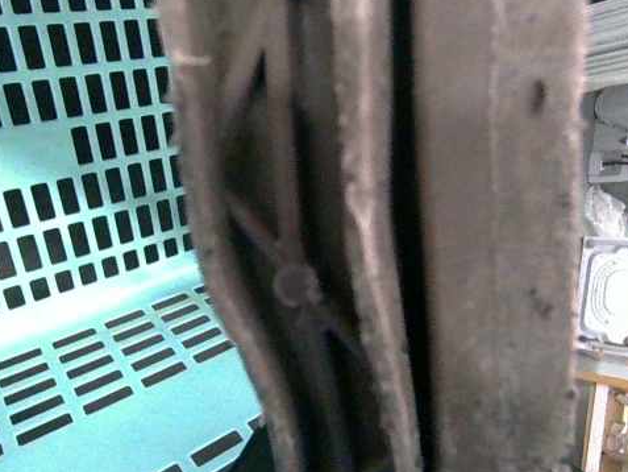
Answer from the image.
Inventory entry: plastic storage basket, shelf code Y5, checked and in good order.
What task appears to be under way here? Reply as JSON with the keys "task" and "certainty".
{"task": "possibly reaching into or working near a slotted plastic basket", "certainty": "low"}

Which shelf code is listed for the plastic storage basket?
The listed shelf code is Y5.

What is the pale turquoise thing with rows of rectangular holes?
It looks like a plastic basket or crate with slotted sides.

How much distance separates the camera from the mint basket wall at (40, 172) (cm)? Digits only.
28.1

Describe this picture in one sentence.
A worn grey-brown ribbed part, very close to the camera and blurry, blocks the middle of the view, with a pale turquoise slotted plastic basket on the left and some cluttered items on the right.

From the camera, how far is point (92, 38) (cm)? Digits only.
27.8

